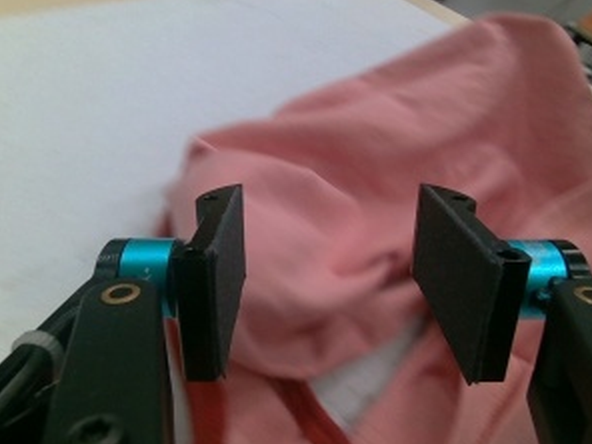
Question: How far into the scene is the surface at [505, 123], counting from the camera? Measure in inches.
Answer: roughly 9.7 in

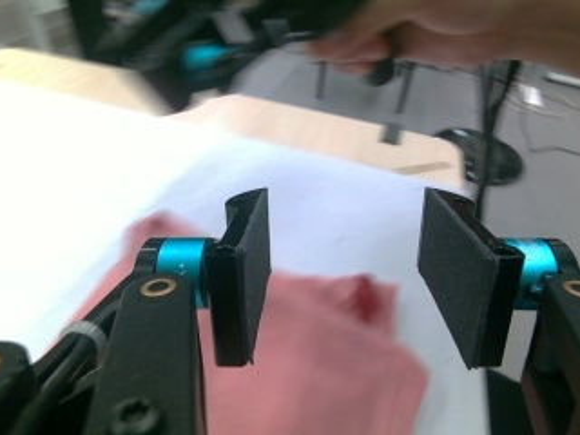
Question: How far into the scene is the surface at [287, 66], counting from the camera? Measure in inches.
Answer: roughly 82.7 in

